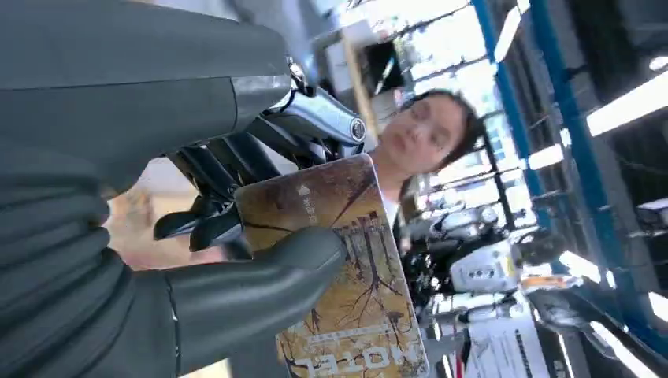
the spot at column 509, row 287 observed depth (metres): 1.51
